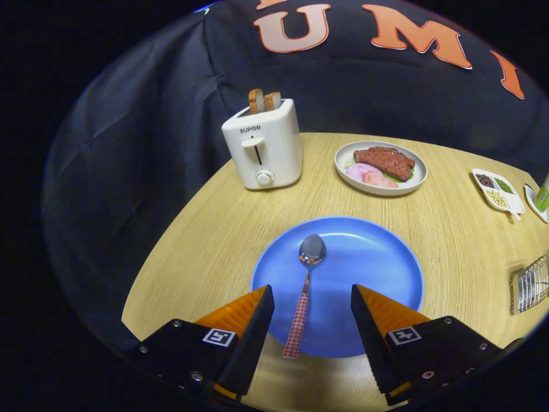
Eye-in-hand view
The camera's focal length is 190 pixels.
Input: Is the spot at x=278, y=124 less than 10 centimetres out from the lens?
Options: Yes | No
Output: No
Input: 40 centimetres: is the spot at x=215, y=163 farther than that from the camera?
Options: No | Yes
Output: Yes
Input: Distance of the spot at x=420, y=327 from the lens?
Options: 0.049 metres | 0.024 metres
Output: 0.049 metres
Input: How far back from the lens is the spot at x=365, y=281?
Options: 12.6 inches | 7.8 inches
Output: 7.8 inches
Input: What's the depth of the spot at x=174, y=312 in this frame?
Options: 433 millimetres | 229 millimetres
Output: 229 millimetres
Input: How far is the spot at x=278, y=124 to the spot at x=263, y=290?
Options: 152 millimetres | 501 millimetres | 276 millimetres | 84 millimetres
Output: 276 millimetres
